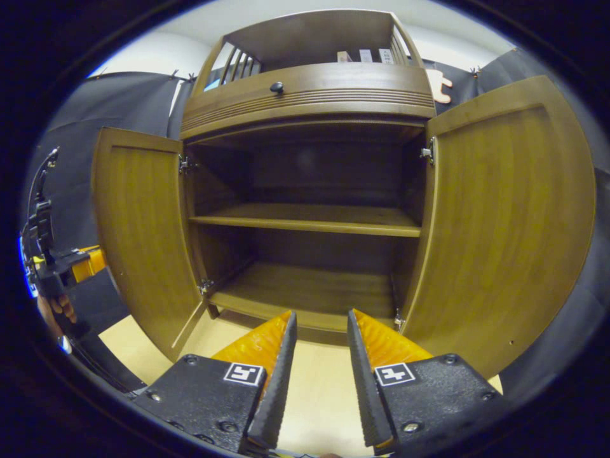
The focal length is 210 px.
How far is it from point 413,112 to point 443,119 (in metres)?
0.064

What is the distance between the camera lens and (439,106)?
651 millimetres

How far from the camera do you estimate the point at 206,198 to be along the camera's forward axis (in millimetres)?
482

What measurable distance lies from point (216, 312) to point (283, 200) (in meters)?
0.482

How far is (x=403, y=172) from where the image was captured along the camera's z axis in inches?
19.37

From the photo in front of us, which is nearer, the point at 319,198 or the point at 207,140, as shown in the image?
the point at 207,140

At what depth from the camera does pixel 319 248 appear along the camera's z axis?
70.7cm

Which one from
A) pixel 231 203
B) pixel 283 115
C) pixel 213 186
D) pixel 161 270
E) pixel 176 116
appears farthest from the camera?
pixel 176 116

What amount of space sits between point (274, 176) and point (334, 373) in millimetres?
666

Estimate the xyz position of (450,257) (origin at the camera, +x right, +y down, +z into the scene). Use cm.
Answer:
(19.6, 4.4, 22.1)

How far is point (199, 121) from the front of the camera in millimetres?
347

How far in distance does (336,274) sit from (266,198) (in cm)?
37.9

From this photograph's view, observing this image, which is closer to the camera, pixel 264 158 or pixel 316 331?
pixel 316 331

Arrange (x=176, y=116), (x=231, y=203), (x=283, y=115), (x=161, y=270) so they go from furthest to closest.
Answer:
(x=176, y=116) > (x=231, y=203) > (x=161, y=270) > (x=283, y=115)

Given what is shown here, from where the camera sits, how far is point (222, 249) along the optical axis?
57.9 centimetres

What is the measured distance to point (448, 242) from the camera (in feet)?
0.756

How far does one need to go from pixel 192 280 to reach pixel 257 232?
34.1 centimetres

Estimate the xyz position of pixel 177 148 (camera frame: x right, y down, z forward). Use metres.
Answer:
(-0.288, -0.203, 0.356)

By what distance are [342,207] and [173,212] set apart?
0.429 metres

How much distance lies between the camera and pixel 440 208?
254 millimetres

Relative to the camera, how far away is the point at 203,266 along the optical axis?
0.491 metres

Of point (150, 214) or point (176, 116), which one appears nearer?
point (150, 214)

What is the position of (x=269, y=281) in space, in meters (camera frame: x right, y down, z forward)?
(-0.120, 0.195, 0.645)
